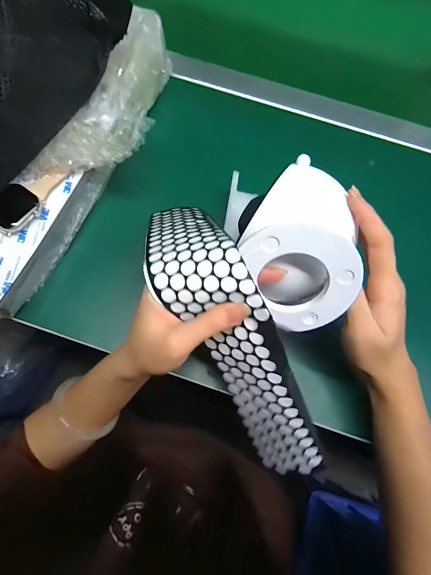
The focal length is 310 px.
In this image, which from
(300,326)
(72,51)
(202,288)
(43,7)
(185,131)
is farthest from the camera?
(185,131)

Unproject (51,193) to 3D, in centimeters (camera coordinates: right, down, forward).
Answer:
(-15.5, -8.8, 28.9)

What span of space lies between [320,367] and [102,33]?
0.40 metres

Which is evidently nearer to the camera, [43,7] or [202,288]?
[202,288]

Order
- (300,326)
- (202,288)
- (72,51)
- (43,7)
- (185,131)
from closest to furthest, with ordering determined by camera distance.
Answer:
1. (202,288)
2. (300,326)
3. (43,7)
4. (72,51)
5. (185,131)

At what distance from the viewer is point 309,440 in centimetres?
23.0

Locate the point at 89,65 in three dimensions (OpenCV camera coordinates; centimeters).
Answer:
(-12.5, -22.0, 30.4)

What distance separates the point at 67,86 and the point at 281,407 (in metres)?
0.35

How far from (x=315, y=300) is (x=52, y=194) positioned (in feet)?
0.84

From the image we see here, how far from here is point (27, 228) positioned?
27.7 centimetres

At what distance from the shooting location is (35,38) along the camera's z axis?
0.26 meters

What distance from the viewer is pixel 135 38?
317 millimetres

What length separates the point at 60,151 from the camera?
0.949 ft

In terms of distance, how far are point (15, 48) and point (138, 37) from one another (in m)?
0.12

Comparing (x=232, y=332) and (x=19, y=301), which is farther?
(x=19, y=301)

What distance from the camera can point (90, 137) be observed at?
28.7 centimetres

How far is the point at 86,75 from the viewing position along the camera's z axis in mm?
307

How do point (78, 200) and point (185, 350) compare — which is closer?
point (185, 350)

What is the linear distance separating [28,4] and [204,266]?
260 mm

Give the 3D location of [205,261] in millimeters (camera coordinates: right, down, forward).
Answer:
(-6, -16, 193)

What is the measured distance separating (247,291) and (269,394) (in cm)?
8.2

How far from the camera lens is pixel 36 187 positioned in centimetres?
28.8

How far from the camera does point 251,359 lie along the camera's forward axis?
21.2 cm
